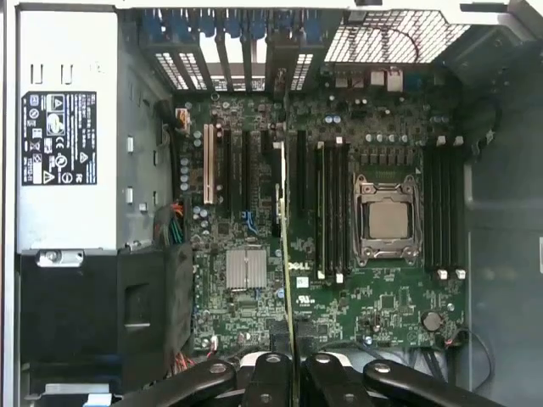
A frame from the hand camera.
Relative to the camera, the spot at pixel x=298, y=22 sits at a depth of 26.4cm.
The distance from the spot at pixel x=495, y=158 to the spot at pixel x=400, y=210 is 10.5cm.
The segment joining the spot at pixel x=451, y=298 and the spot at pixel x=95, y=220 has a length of 37.2cm.
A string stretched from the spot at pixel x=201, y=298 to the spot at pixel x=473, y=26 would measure 36.3cm.
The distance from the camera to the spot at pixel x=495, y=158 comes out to 33.7cm.
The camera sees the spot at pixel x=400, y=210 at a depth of 37.3cm.
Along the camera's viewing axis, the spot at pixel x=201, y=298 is 37.2cm out.
